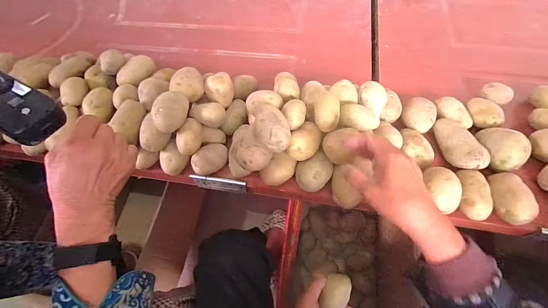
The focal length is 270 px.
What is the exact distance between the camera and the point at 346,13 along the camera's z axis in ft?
2.285

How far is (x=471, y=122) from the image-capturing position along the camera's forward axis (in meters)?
0.494

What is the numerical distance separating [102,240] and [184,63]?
426 millimetres

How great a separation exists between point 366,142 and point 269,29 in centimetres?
49.1

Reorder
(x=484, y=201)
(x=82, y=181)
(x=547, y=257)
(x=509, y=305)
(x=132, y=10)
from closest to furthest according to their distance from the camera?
(x=509, y=305) → (x=82, y=181) → (x=484, y=201) → (x=547, y=257) → (x=132, y=10)

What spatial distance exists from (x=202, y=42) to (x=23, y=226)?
593mm

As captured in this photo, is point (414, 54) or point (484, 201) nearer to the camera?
point (484, 201)

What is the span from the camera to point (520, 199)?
1.308 ft

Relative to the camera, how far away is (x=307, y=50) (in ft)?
2.088

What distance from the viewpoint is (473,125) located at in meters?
0.493

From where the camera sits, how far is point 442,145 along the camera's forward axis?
469 millimetres

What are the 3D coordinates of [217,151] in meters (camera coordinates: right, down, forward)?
(-0.101, -0.004, 0.475)

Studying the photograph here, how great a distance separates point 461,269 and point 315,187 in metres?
0.209

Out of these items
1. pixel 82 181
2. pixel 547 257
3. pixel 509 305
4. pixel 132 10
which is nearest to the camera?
pixel 509 305

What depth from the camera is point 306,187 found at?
0.420 meters

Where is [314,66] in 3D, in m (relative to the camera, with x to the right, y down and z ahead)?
(0.093, -0.200, 0.610)

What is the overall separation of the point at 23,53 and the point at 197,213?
79.4cm

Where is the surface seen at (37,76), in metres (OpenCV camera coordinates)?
(-0.457, -0.150, 0.513)

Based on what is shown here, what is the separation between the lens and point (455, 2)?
27.80 inches

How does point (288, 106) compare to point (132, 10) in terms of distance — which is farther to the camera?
point (132, 10)

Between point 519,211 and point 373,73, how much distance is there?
1.182 ft

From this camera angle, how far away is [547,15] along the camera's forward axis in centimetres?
65.5

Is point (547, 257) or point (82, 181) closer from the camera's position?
point (82, 181)
